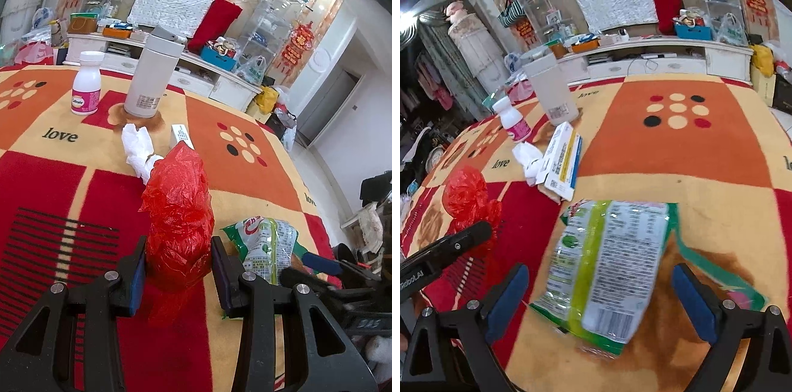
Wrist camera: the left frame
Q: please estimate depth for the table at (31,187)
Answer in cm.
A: about 14.2 cm
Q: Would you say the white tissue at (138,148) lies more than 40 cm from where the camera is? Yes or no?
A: no
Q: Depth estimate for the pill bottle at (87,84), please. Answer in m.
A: about 0.211 m
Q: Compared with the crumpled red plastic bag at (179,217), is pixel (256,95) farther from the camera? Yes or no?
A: yes
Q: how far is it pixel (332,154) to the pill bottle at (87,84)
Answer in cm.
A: about 350.9 cm
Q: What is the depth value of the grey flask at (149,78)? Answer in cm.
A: about 25.3 cm
